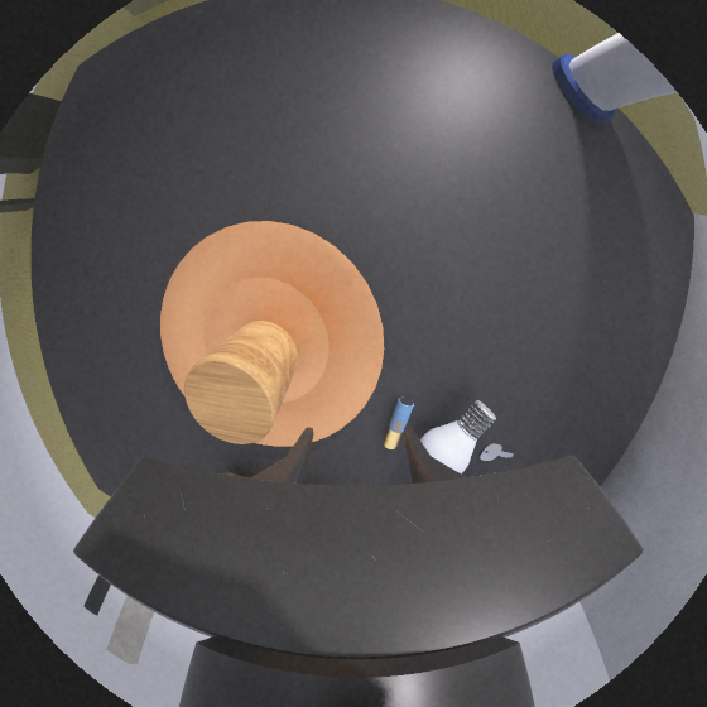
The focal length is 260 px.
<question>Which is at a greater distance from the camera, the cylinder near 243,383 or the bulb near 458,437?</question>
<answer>bulb</answer>
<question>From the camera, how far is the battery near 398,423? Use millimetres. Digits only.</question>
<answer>216</answer>
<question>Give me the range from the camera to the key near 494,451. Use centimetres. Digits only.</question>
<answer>24.9</answer>
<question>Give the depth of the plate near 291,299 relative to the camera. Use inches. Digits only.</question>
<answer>7.3</answer>
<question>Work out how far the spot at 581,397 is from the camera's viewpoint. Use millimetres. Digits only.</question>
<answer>233</answer>
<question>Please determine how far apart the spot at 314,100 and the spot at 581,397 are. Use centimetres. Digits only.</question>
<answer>41.4</answer>
